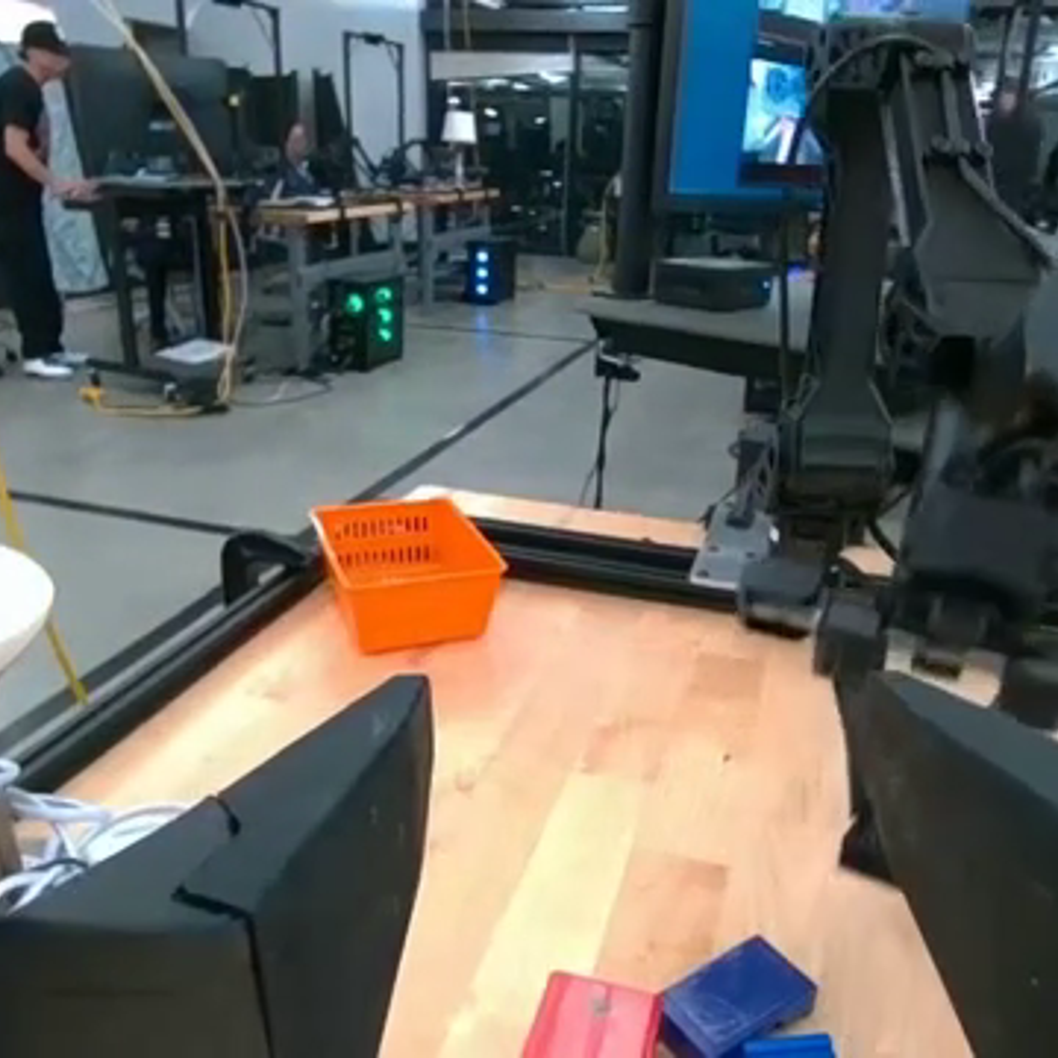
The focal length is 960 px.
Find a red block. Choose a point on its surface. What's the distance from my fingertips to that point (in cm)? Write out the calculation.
Where the fingertips would meet: pixel (642, 705), depth ≈ 11.0 cm
Red block: pixel (583, 1009), depth ≈ 35.7 cm
Ahead = object depth - fingertip depth = 35.7 - 11.0 = 24.7 cm
Right of the fingertips ≈ 0.1 cm
Down from the fingertips ≈ 15.8 cm
Total distance = √(ahead² + right² + down²) = √(24.7² + 0.1² + 15.8²) = 29.3 cm
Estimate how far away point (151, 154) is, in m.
4.13
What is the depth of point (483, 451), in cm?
379.6
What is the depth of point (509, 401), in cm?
456.8
